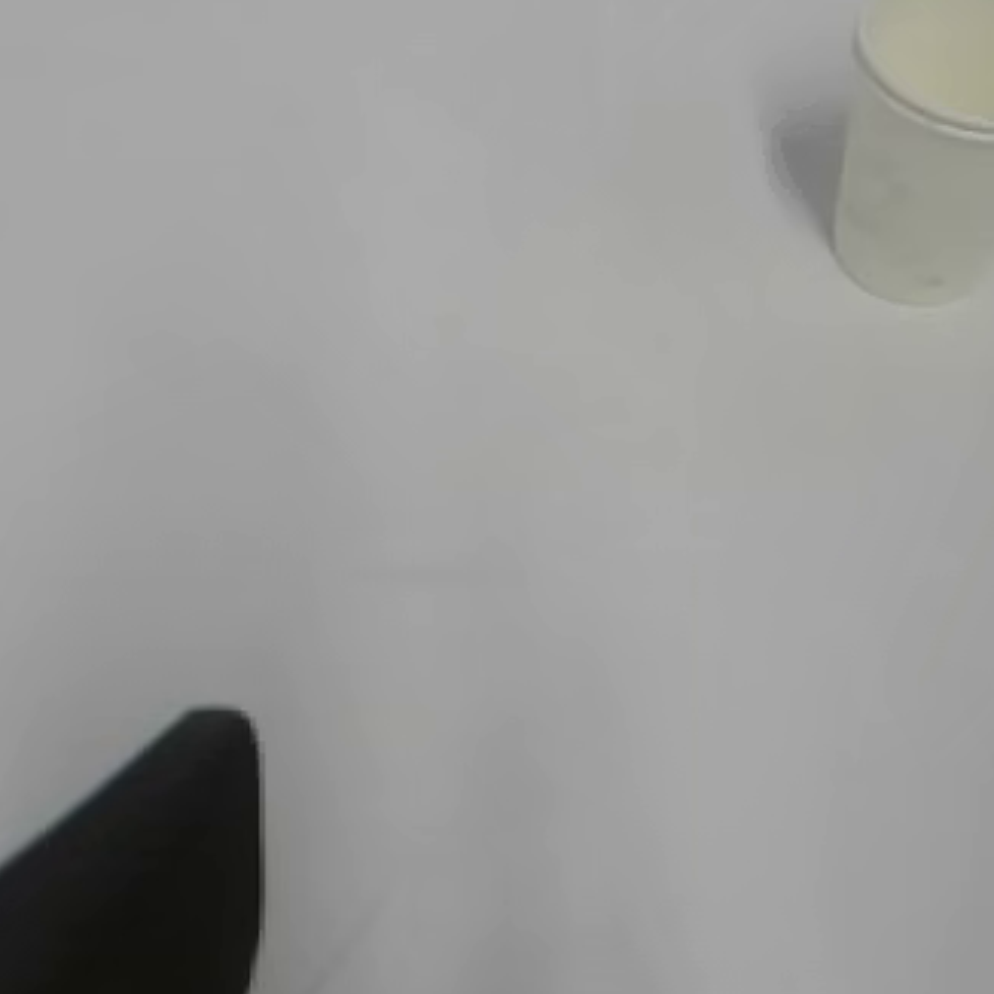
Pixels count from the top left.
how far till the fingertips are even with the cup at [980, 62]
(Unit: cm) approx. 36.7 cm
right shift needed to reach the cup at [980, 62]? yes
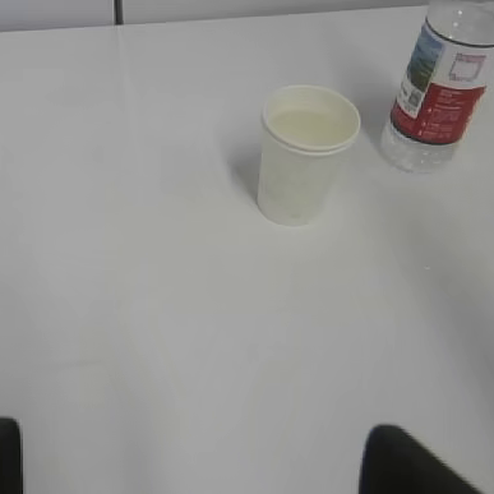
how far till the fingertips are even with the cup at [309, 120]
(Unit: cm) approx. 38.5 cm
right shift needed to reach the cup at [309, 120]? yes
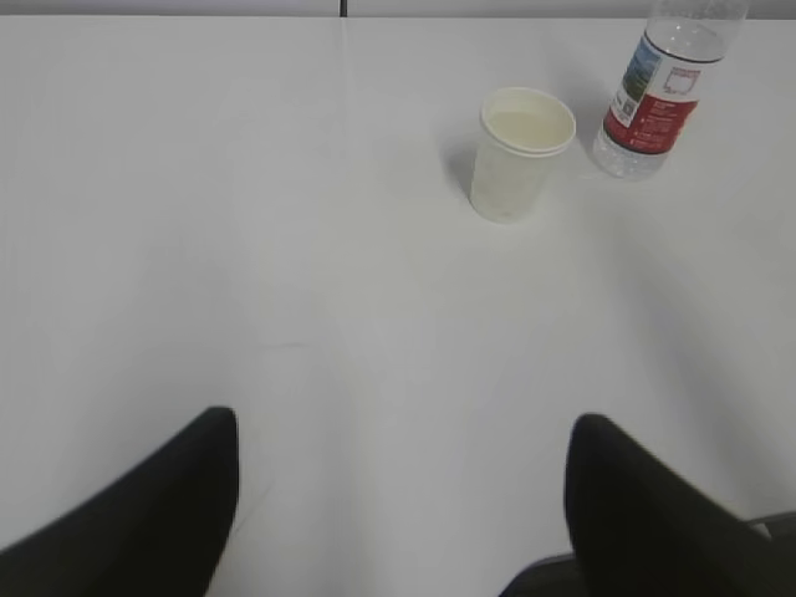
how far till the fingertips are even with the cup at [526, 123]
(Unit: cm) approx. 38.0 cm
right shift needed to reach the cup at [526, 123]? yes
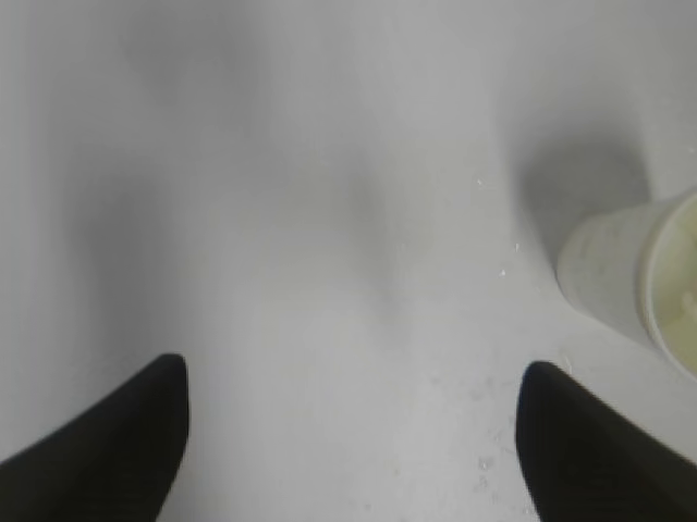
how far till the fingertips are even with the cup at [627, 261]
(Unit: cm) approx. 7.8 cm
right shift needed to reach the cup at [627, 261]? yes
